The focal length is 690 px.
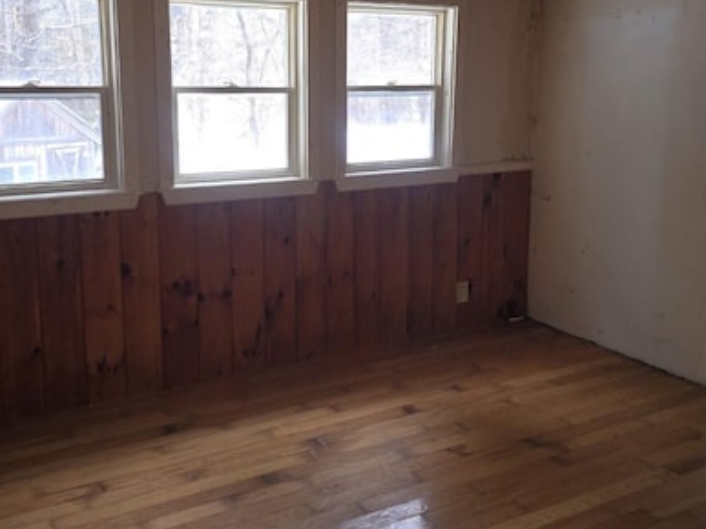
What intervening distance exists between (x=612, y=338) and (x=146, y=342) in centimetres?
261

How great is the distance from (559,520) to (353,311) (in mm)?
1801

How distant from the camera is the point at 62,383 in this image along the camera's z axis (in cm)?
332

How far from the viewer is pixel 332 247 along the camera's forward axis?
12.8 ft

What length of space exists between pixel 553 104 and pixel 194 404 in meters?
2.74

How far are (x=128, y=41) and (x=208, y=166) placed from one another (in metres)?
0.73

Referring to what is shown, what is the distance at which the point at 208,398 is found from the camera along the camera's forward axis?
3.49 m

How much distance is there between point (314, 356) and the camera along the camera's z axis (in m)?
3.98

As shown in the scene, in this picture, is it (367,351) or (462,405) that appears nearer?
(462,405)

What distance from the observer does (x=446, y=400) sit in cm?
347

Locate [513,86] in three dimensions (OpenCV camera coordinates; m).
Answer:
(1.00, -1.12, 4.27)

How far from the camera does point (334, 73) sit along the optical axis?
12.0 ft

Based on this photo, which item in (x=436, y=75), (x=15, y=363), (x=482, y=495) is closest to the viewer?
(x=482, y=495)

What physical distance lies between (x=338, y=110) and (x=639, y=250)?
182 cm

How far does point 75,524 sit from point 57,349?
3.38 feet

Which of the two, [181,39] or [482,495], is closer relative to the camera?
[482,495]

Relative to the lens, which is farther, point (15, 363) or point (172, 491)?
point (15, 363)

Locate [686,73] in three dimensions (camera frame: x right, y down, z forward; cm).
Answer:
(168, -96, 346)

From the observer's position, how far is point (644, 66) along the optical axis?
3.65 m

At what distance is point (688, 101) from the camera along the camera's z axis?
3.48 meters

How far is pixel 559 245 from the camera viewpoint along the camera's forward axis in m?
4.38

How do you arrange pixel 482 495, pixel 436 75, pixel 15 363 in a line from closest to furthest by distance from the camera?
pixel 482 495 → pixel 15 363 → pixel 436 75

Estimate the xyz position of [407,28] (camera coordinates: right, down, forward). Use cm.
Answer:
(32, -137, 391)
